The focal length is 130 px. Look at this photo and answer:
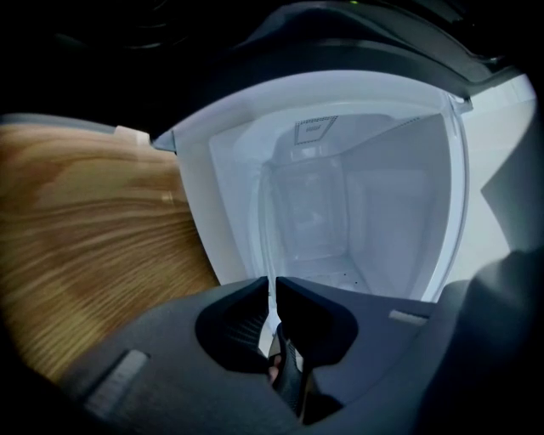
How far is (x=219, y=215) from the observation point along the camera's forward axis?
7.5cm

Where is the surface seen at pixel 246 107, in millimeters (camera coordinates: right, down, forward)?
(-15, -60, 57)

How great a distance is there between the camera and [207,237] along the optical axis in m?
0.079

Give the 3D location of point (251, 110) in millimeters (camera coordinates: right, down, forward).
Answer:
(-12, -59, 58)

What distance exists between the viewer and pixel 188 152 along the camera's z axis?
0.065 meters

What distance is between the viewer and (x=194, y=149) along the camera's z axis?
2.54 inches

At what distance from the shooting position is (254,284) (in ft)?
0.306

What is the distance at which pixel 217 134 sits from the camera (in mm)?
63

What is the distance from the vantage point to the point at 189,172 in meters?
0.069

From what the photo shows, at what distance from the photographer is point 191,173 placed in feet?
0.225

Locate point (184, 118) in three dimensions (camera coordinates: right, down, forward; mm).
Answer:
(-48, -54, 51)

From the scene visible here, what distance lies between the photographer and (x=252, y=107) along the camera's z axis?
0.188 ft
